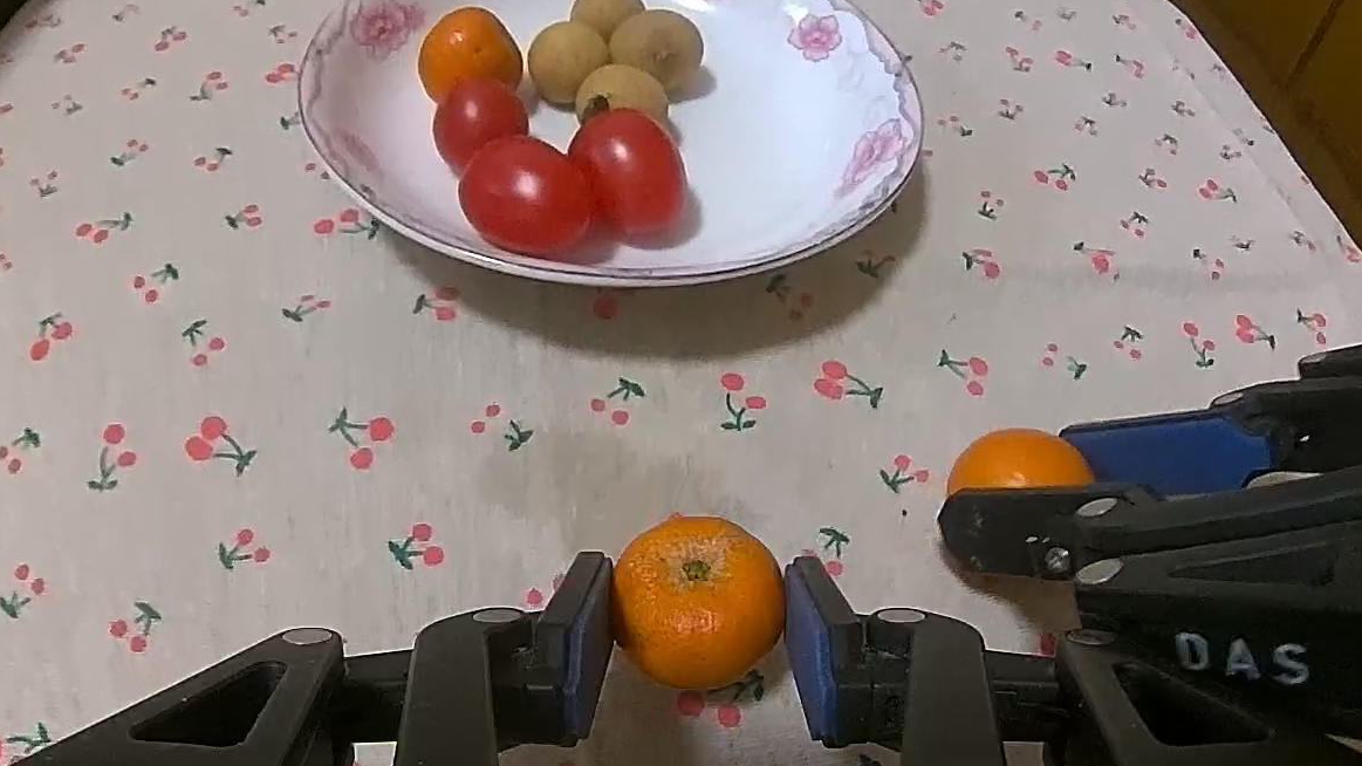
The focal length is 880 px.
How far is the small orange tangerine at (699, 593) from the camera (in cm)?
15.6
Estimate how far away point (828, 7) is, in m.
0.29
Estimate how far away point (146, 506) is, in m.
0.18
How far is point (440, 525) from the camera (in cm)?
19.0
